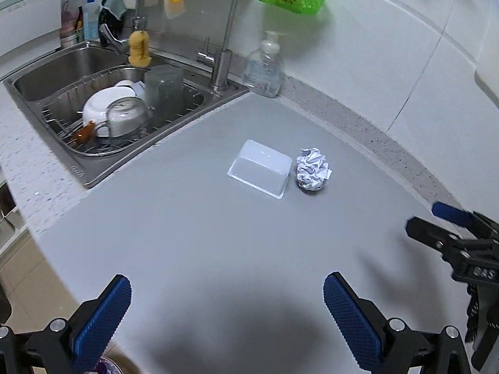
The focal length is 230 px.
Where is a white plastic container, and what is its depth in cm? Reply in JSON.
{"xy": [261, 168], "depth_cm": 28.0}
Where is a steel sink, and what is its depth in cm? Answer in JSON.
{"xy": [66, 71], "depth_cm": 60.6}
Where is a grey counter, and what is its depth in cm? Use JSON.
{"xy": [210, 239], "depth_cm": 24.8}
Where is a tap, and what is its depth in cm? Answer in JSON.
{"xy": [221, 62], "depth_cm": 39.8}
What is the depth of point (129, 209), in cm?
25.0
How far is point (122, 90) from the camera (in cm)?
43.3
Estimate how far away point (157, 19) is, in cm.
50.3
